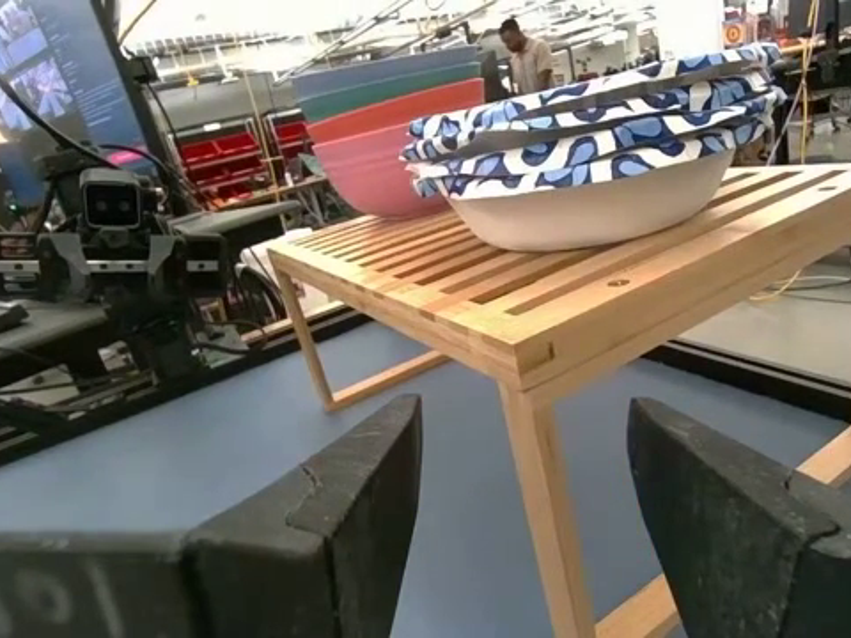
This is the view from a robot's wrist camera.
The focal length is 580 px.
- how far left or right do the fingers have to go to be in line with the teal bowl at (330, 105)
Use inches.
- Close to 4.8 in to the left.
- Does reaching the pink bowl at (366, 169) mean moving the hand left or right?
- Should be left.
- For pointing straight at the pink bowl at (366, 169), is the needed shift up or down in the camera frame?
- Needs to go up.
